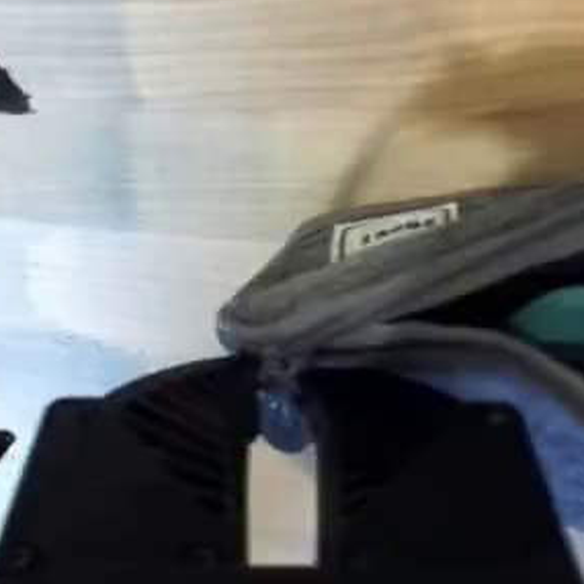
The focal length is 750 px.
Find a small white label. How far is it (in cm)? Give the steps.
Pixel: (357, 234)
Edge pixels: (333, 244), (455, 204)
Apparent span = sqrt((455 - 333)**2 + (244 - 204)**2) = 128 px
True span ~ 3.7 cm
Depth = focal length * true span / apparent span = 750 * 3.7 / 128 = 21.7 cm
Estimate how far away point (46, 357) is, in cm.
31.5
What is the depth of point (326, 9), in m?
0.245
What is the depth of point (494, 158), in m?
0.237
